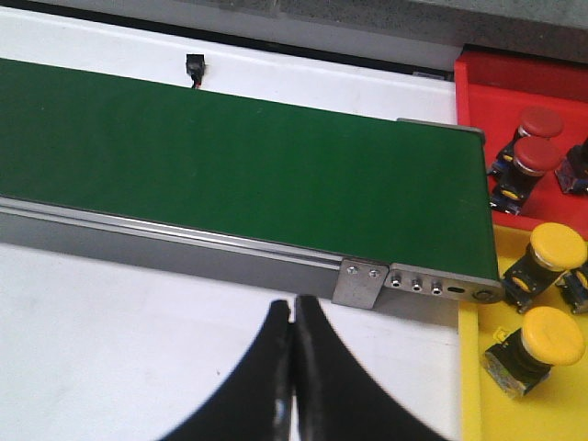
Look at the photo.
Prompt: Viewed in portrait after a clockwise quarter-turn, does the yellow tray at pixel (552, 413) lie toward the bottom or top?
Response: Bottom

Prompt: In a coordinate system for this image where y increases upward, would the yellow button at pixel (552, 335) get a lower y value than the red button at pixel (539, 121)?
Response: Yes

